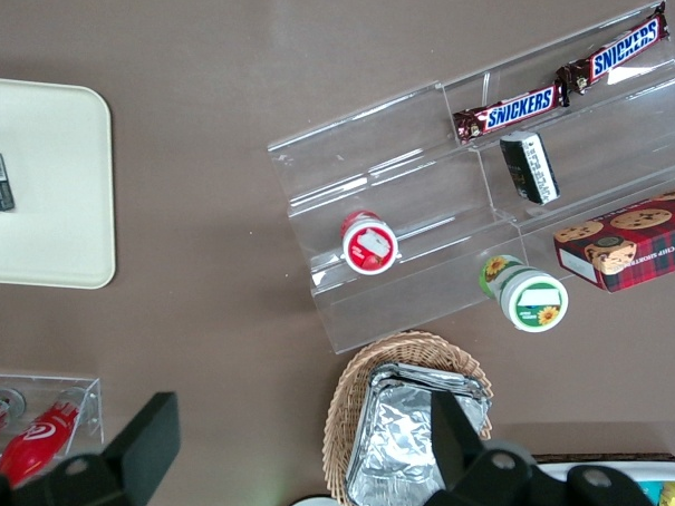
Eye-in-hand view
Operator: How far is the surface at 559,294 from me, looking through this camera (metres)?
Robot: 0.354 metres
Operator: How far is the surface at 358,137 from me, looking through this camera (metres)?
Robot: 0.555 metres
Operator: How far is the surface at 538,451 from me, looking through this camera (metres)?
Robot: 0.688 metres
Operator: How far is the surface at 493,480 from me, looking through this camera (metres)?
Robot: 0.095 metres
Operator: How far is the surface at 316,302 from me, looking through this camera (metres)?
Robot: 0.589 metres
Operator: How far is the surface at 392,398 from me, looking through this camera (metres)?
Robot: 0.562 metres
